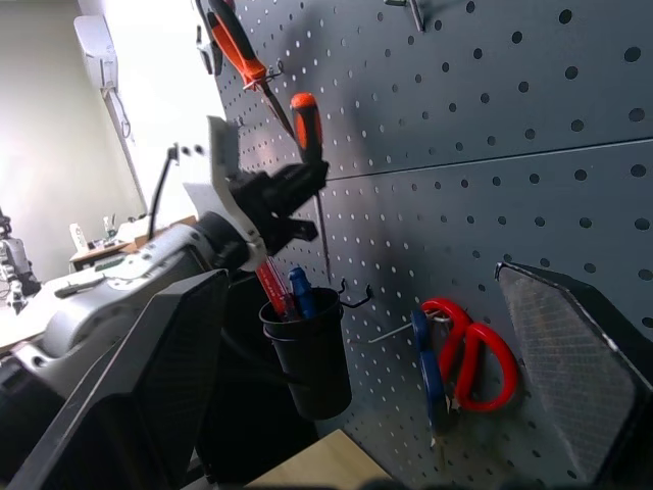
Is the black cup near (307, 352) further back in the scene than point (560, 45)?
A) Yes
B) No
A)
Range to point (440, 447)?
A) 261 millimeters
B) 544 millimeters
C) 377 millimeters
C)
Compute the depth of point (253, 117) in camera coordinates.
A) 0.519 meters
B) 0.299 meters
A)
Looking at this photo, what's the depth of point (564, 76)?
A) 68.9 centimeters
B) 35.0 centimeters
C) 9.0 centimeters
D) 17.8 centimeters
D)
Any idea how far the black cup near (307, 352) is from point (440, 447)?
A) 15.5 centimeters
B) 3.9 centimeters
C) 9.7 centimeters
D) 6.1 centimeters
A)
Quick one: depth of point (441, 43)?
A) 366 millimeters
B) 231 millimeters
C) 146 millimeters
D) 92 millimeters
B)
